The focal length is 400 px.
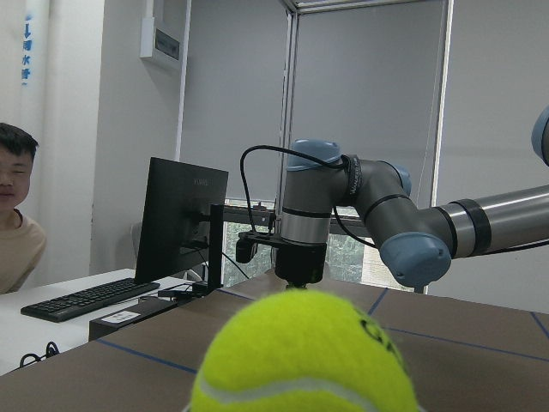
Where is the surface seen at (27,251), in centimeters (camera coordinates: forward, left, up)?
(129.2, 80.5, -14.4)

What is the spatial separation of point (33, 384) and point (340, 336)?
0.58m

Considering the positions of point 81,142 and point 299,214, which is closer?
point 299,214

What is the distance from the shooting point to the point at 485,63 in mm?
2190

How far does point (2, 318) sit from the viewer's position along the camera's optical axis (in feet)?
3.44

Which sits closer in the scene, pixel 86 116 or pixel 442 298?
pixel 442 298

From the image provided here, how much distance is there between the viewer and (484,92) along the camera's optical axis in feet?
7.20

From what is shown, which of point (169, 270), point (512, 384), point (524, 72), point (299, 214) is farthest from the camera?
point (524, 72)

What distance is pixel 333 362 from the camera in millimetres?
124

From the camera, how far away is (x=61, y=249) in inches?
89.45

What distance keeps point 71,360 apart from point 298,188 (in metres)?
0.45

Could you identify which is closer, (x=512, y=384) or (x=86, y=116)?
(x=512, y=384)

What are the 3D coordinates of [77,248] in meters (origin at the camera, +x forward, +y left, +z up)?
(2.236, 1.106, -0.229)

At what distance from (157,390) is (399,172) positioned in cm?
46.8

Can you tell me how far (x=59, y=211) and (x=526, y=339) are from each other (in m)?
2.27

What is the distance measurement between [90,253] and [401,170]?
6.708ft

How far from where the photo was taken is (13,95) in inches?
85.70

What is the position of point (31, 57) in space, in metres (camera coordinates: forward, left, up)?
(2.155, 1.323, 0.815)

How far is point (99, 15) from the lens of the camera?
2.14m

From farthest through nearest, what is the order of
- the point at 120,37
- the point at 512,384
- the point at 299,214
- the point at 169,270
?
the point at 120,37 > the point at 169,270 > the point at 512,384 > the point at 299,214

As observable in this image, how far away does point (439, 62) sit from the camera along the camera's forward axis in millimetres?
2301

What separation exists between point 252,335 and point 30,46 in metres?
2.58

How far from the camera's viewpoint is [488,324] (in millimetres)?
969
